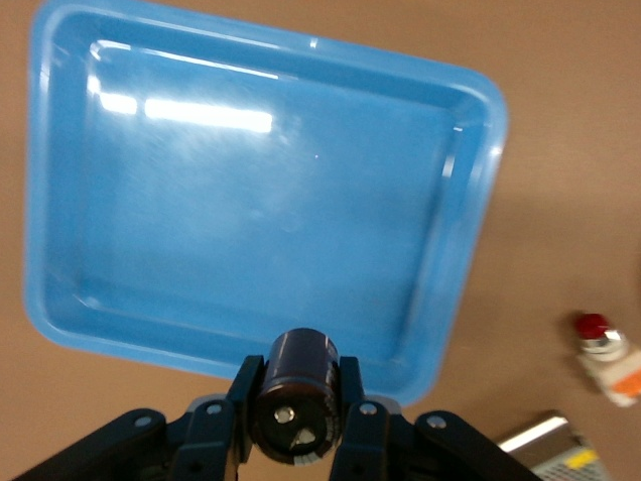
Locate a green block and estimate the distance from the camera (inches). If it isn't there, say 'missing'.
missing

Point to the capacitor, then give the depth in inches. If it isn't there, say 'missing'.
(297, 395), 4.8 in

